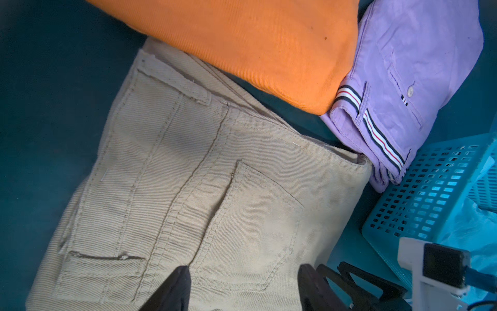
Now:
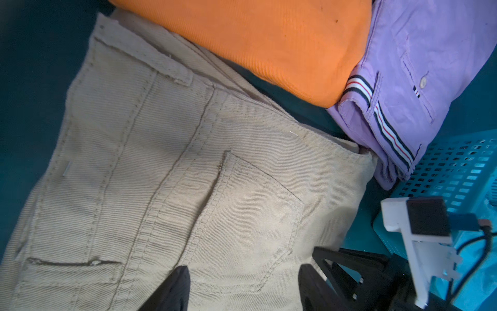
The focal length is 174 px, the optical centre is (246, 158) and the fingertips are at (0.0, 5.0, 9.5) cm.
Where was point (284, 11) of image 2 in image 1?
[278, 30]
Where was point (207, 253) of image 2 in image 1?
[218, 252]
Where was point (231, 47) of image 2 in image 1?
[231, 61]
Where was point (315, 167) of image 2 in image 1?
[315, 174]
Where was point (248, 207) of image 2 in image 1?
[255, 210]
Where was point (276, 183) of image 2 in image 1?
[281, 189]
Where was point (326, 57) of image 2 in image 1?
[317, 69]
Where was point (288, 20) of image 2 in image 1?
[282, 38]
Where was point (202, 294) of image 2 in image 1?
[213, 290]
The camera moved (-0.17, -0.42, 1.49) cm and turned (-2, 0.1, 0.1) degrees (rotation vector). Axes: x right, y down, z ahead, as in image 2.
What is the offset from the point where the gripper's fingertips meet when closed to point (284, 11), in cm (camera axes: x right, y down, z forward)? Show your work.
Same point in image 1: (278, 30)
Lens distortion: small
Corrected for the turn = (278, 30) rotated by (2, -0.1, -0.1) degrees = (278, 20)
Disparity in y = 20 - 11 = 9 px, too small to triangulate
Depth ~ 13.7 cm
Right of the camera ~ 3.0 cm
Down from the camera ~ -10.9 cm
Offset = (right, down, depth) - fingertips = (3.0, -10.9, 13.7) - (0.0, 5.0, 9.5) = (3.0, -15.9, 4.2) cm
Between the fingers? no
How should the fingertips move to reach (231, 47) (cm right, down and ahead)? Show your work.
Same point in image 1: (231, 61)
Lens distortion: small
Corrected for the turn = (231, 61) rotated by (2, -0.1, -0.1) degrees = (230, 53)
Disparity in y = 53 - 47 = 6 px, too small to triangulate
Depth ~ 13.4 cm
Right of the camera ~ -1.2 cm
Down from the camera ~ -8.1 cm
Offset = (right, down, depth) - fingertips = (-1.2, -8.1, 13.4) - (0.0, 5.0, 9.5) = (-1.2, -13.1, 3.9) cm
Between the fingers? no
